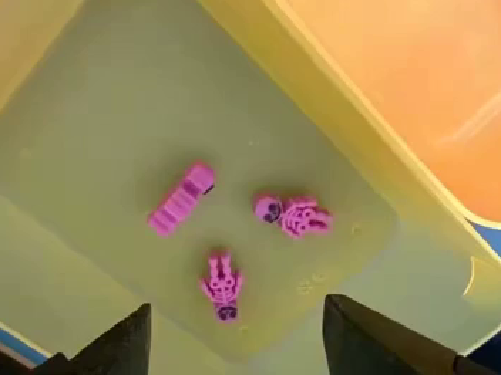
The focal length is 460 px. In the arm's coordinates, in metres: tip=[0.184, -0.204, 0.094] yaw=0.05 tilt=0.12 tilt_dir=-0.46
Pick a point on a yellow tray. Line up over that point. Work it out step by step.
Yellow tray: pixel (39, 120)
Going straight down, the gripper lands at: (186, 201)
Offset right in the picture ~ -0.059 m
Offset up in the picture ~ 0.031 m
Picture right, in the arm's axes = (cos(yaw), sin(yaw)) = (cos(0.05), sin(0.05)) = (0.999, 0.050)
Picture up, in the arm's axes = (-sin(yaw), cos(yaw)) = (-0.050, 0.999)
Move = offset right * picture right + offset up * picture up = -0.059 * (0.999, 0.050) + 0.031 * (-0.050, 0.999) = (-0.060, 0.028) m
Goal = tip + move = (0.184, -0.204) + (-0.060, 0.028) = (0.124, -0.176) m
Length of the move = sqrt((-0.060)**2 + 0.028**2) = 0.066 m
Lined up before the move (within 0.02 m)? 0.066 >= 0.02, so no
